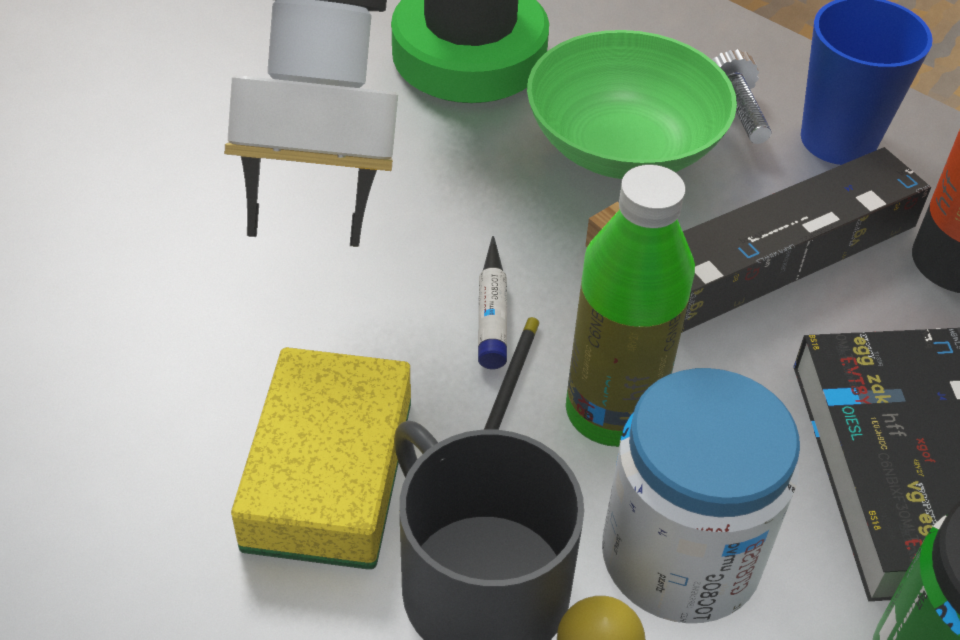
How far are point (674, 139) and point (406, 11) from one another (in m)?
0.216

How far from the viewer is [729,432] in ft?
1.918

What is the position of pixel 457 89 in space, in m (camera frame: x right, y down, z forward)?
(-0.016, -0.162, 0.897)

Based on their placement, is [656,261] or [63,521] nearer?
[656,261]

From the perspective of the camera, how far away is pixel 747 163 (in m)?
0.876

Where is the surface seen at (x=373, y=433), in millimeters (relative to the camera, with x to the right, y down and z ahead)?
(-56, 60, 670)

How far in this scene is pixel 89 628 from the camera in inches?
24.86

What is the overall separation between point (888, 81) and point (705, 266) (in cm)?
18.3

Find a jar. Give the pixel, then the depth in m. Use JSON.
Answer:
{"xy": [699, 494], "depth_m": 0.562}

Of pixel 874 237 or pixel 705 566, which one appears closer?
pixel 705 566

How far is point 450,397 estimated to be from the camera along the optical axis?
73.4cm

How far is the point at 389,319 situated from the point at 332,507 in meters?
0.164

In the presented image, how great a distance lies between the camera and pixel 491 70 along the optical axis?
886 millimetres

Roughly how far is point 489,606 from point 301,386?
176 millimetres

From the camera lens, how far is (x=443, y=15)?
34.86 inches

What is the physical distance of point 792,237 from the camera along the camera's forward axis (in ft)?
2.548

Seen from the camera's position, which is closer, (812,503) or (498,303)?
(812,503)

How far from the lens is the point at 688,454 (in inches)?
22.66

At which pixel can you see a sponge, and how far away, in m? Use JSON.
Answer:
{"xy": [323, 459], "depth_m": 0.658}
